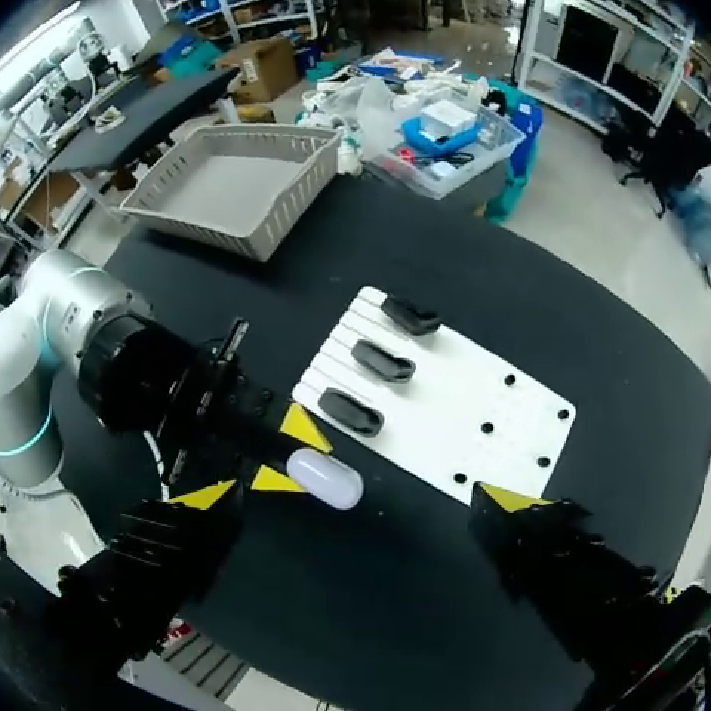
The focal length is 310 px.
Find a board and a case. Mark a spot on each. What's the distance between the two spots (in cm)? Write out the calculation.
Board: pixel (470, 408), depth ≈ 32.0 cm
Case: pixel (325, 477), depth ≈ 17.6 cm
Difference in the image plane ≈ 14.2 cm
Depth difference = 32.0 - 17.6 = 14.4 cm
Total distance = √(difference in the image plane² + depth difference²) = √(14.2² + 14.4²) = 20.2 cm
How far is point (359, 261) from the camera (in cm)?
38.8
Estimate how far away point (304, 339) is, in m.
0.364
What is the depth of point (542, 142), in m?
1.487
